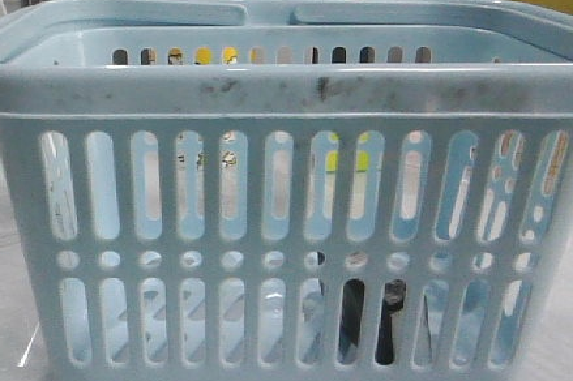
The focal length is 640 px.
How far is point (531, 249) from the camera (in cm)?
29.3
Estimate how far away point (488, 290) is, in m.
0.303
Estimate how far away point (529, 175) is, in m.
0.275
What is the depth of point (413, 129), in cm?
26.5
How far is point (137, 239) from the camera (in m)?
0.293
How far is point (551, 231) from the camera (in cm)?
29.2
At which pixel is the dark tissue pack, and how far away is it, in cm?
(384, 354), 32.6 cm
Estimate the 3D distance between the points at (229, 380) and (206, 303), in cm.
4.8
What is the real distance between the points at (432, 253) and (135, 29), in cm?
26.3
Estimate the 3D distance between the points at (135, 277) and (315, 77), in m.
0.127
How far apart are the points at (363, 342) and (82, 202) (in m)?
0.152
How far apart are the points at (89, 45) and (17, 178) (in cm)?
18.3
